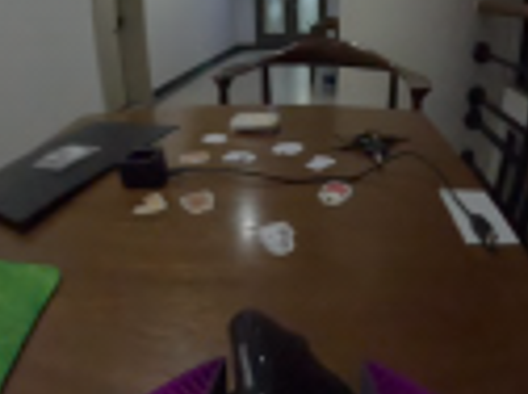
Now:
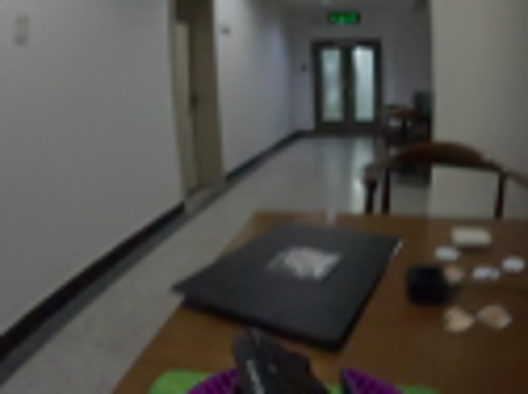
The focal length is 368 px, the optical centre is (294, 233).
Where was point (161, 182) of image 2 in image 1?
[81, 103]
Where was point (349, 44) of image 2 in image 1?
out of view
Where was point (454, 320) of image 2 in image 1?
[147, 204]
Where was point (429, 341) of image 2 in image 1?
[103, 225]
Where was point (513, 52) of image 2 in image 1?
out of view
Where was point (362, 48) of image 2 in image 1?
out of view
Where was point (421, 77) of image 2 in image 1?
out of view
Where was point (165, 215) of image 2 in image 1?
hidden
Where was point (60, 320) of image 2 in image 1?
out of view
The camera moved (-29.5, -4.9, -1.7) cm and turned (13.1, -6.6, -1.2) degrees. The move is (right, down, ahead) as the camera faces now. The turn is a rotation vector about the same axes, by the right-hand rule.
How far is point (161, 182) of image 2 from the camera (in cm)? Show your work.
Same point in image 1: (81, 103)
Lens distortion: too large to triangulate
Estimated depth ≈ 266.8 cm
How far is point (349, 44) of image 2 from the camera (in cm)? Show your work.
Same point in image 1: out of view, so can't triangulate
Estimated depth ≈ 596.5 cm
